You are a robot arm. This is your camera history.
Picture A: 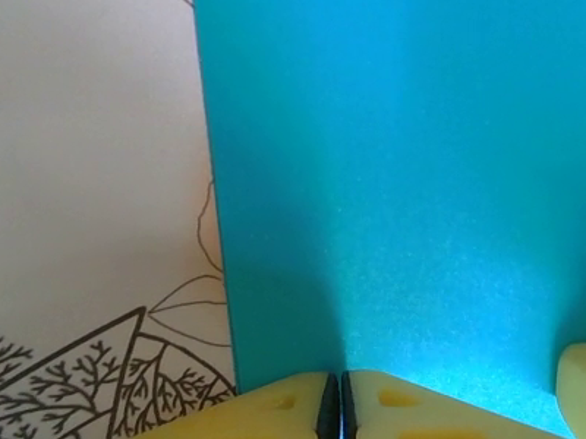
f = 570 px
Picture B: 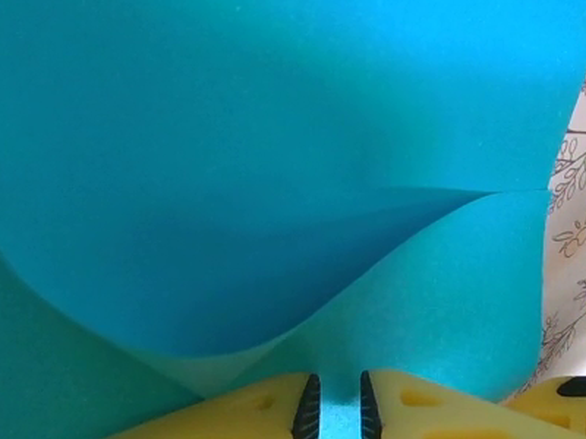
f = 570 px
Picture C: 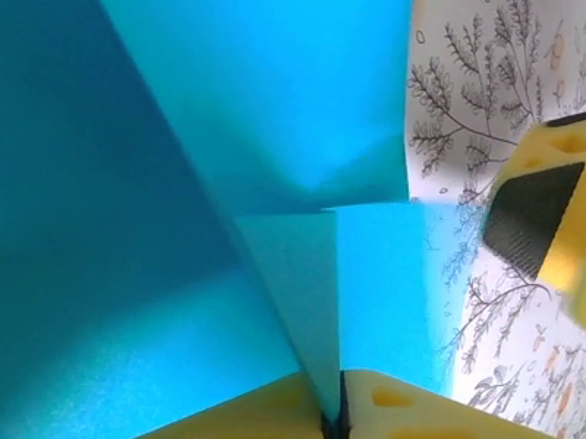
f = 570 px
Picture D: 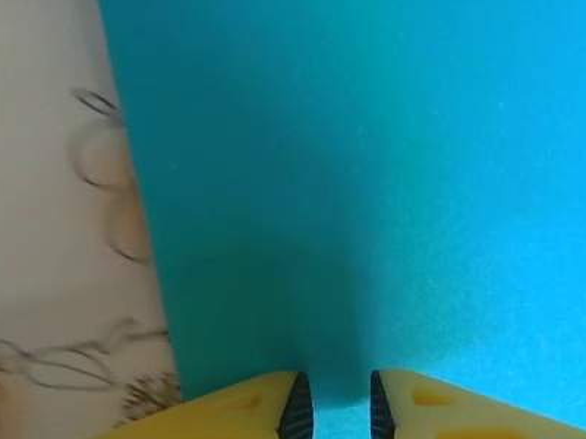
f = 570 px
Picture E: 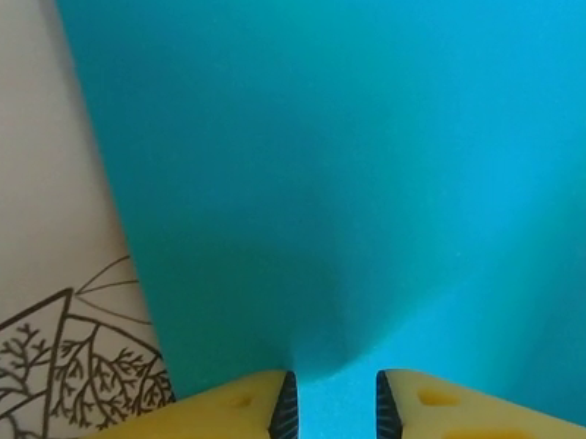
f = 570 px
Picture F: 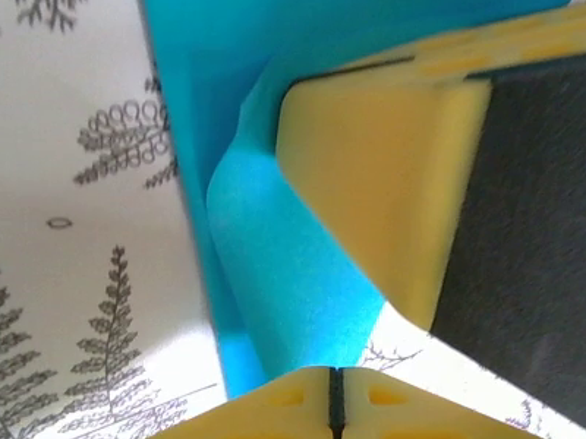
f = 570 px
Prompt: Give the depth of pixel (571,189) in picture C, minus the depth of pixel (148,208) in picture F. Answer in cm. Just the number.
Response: 3.4

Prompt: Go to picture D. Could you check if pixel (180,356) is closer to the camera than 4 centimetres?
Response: No.

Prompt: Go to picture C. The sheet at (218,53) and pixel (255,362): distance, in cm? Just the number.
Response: 6.8

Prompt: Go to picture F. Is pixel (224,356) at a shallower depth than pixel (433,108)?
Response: No.

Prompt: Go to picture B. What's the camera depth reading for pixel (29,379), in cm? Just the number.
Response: 6.6

